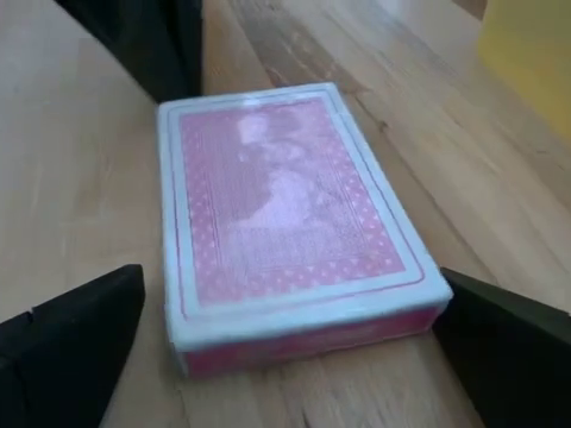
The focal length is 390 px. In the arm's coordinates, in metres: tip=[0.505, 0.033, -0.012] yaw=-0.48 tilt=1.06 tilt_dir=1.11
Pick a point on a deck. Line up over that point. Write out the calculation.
Deck: pixel (286, 226)
Spot straight below the gripper: (288, 280)
Error right in the image ≈ -0.002 m
Error up in the image ≈ 0.006 m
Image right, in the arm's axes = (cos(yaw), sin(yaw)) = (cos(-0.48), sin(-0.48)) = (0.887, -0.462)
Image up, in the arm's axes = (-sin(yaw), cos(yaw)) = (0.462, 0.887)
Move = error right · image right + error up · image up = -0.002 · (0.887, -0.462) + 0.006 · (0.462, 0.887) = (0.001, 0.006) m
Goal = tip + move = (0.505, 0.033) + (0.001, 0.006) = (0.506, 0.039) m
Length of the move = √(0.001² + 0.006²) = 0.006 m
Lined up to begin with (within 0.02 m)? 0.006 < 0.02, so yes
